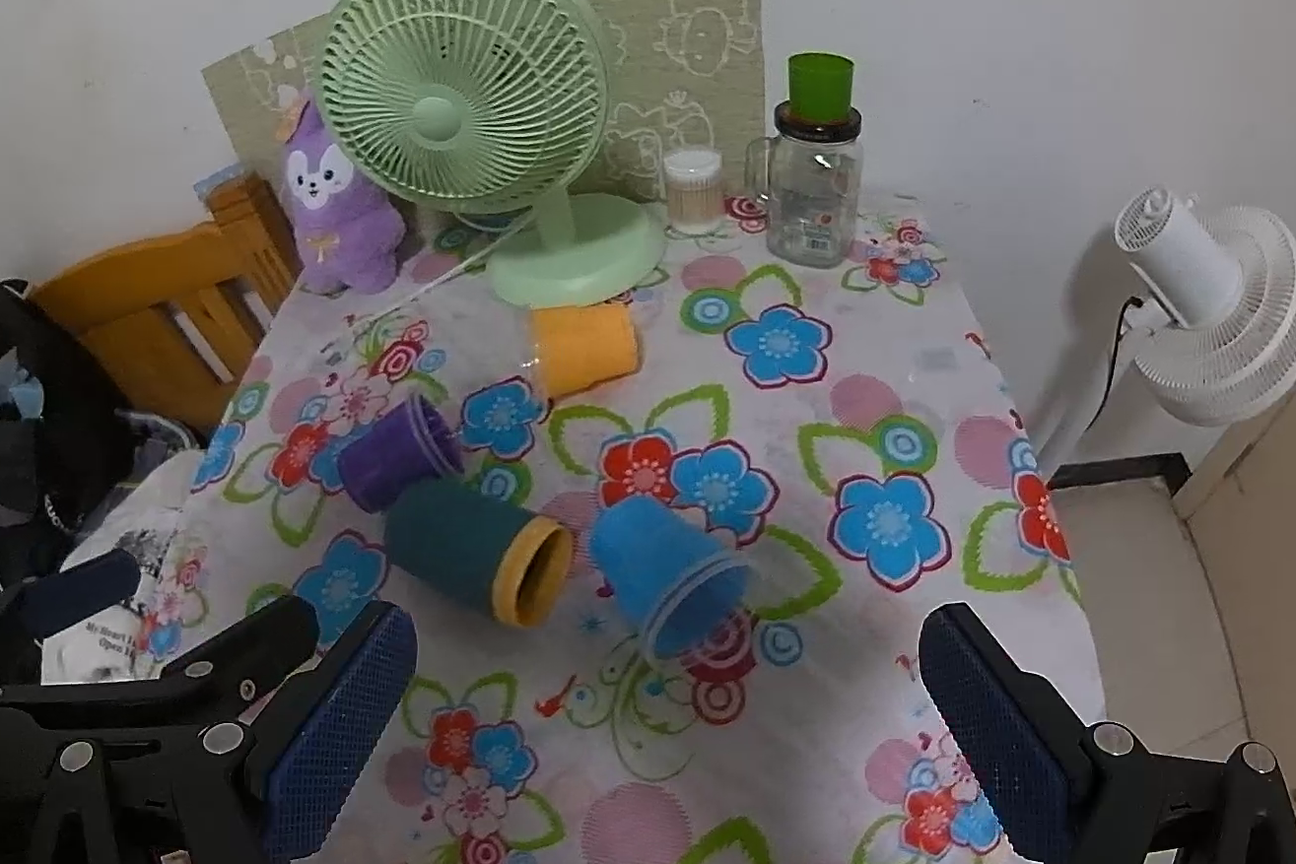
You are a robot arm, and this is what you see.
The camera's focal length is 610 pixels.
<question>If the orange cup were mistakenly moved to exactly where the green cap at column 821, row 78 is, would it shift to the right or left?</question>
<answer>right</answer>
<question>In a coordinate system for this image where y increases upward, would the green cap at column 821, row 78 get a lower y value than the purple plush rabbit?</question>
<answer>no</answer>
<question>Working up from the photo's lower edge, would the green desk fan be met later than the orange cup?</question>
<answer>yes</answer>
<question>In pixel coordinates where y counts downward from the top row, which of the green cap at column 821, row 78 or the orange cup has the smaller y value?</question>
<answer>the green cap</answer>
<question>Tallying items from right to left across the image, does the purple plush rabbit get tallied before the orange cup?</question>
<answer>no</answer>
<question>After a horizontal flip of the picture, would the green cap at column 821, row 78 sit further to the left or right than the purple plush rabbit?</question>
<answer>left</answer>
